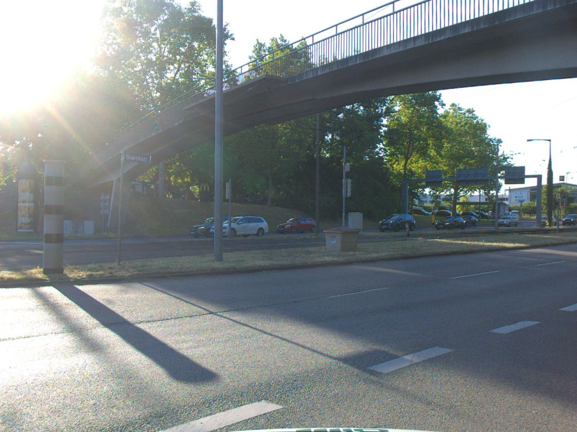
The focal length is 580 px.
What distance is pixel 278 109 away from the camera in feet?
86.9

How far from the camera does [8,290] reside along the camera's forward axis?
37.4 feet

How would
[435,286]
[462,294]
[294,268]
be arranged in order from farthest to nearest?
[294,268]
[435,286]
[462,294]

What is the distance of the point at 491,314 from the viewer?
9.45m

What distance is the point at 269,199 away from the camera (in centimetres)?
6550

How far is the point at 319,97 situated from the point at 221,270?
35.0 feet

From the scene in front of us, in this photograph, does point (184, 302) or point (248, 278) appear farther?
point (248, 278)

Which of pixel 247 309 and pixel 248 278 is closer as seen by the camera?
pixel 247 309

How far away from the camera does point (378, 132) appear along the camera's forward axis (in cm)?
7459

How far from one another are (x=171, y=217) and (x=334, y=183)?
22184mm

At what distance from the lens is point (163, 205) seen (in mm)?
58082

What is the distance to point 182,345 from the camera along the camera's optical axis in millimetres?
6921

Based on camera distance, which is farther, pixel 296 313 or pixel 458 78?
pixel 458 78

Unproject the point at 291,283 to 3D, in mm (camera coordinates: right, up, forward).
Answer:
(77, -1436, 12945)

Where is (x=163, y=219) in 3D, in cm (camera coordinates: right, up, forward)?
(-1182, -29, 5549)

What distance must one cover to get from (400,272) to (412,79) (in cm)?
620

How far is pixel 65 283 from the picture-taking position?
12.3 meters

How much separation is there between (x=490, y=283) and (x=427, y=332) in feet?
20.8

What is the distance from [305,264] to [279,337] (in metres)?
9.27

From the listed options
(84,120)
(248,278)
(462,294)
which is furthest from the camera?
(84,120)

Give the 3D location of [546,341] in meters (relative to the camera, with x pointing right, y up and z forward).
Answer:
(3.39, -1.57, 7.55)

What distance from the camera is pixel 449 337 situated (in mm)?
7624

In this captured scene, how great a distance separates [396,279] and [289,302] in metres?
4.41
